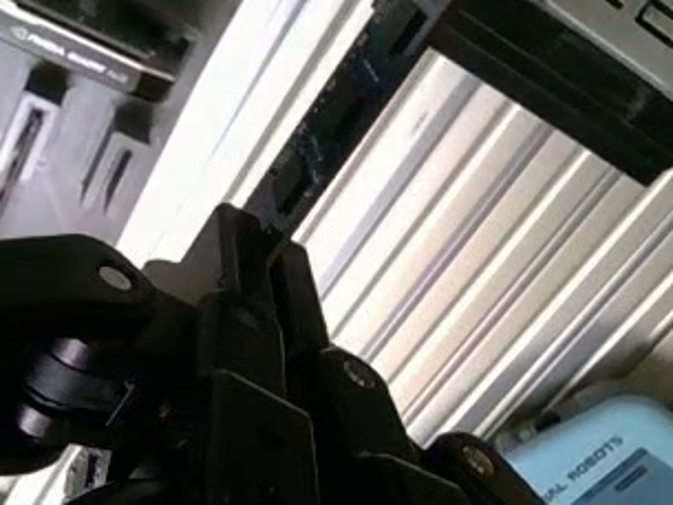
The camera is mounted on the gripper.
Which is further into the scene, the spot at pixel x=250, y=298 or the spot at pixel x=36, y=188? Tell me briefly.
The spot at pixel x=36, y=188 is further.
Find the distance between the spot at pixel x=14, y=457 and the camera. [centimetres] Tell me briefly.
Approximately 9.5 cm.
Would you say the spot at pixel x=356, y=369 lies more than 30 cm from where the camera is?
nope
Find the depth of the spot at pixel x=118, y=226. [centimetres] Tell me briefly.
36.0 cm or so.
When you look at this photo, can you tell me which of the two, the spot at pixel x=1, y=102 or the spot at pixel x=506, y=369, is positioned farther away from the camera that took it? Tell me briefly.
The more distant is the spot at pixel x=506, y=369.
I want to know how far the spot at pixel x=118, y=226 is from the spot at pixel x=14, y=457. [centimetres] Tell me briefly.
27.3 cm or so.
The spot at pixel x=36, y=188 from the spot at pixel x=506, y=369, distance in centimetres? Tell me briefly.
23.8 cm
